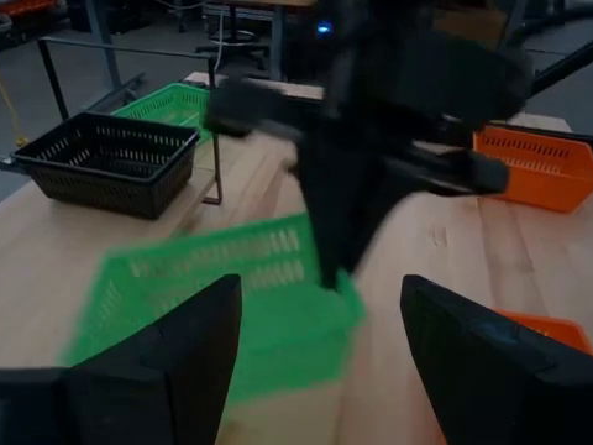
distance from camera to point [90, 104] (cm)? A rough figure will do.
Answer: 272 cm
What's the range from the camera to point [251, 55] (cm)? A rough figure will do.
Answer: 349 cm
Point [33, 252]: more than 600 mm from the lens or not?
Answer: no
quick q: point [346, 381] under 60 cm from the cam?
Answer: yes
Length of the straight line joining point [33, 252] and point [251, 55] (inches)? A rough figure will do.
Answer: 137 in
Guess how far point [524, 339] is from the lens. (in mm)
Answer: 70 mm
